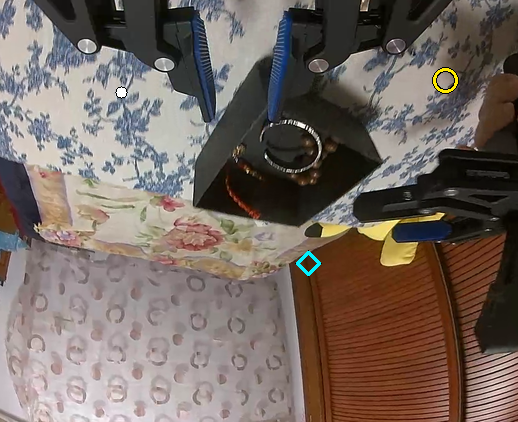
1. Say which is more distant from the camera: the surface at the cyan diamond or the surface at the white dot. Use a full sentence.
Checking the surface at the cyan diamond against the surface at the white dot, the farther from the camera turns out to be the surface at the cyan diamond.
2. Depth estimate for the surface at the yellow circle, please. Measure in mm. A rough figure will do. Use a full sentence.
Measured from the camera, the surface at the yellow circle is 190 mm away.
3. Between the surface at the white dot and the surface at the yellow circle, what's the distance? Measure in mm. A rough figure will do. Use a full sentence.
As the crow flies, the surface at the white dot to the surface at the yellow circle is 315 mm.
